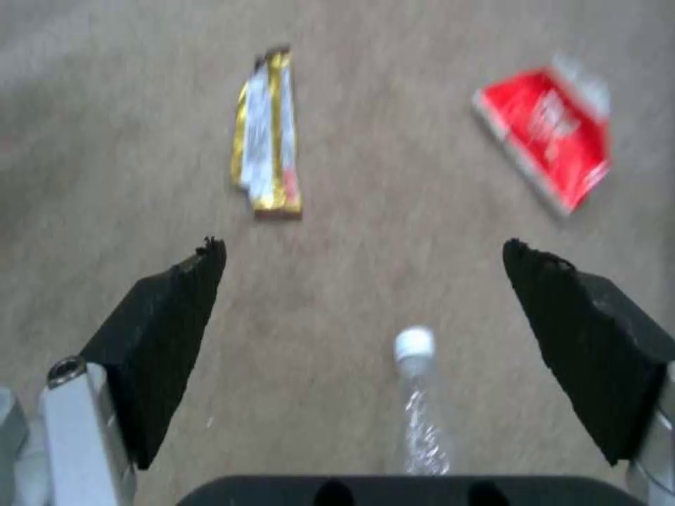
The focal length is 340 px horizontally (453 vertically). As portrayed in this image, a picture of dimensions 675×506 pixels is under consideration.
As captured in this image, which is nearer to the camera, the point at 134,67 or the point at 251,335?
the point at 251,335

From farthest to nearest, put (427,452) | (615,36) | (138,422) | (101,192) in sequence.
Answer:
(615,36), (101,192), (427,452), (138,422)

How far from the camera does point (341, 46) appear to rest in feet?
1.694

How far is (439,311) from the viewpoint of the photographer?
0.324 m

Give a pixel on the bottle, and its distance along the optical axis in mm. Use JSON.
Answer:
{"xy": [420, 405], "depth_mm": 282}

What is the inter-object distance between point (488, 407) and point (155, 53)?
1.679 ft

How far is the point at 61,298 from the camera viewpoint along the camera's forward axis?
29.5 cm

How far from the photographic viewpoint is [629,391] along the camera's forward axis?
0.245 ft

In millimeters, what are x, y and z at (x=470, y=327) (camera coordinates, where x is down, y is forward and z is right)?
(52, 319, 122)

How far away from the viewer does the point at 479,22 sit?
59.4 centimetres

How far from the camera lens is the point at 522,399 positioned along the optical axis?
0.959 feet

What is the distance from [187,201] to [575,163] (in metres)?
0.426

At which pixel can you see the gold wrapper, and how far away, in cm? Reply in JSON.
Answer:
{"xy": [267, 131], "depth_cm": 38.9}

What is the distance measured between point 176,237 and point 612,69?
2.229 feet

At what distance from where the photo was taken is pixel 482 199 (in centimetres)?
39.7

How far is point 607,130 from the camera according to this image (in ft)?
1.585

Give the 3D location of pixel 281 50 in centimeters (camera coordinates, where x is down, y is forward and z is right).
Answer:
(-20.4, 46.1, -7.7)

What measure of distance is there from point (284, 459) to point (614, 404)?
8.76 inches

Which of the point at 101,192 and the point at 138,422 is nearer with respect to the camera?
the point at 138,422
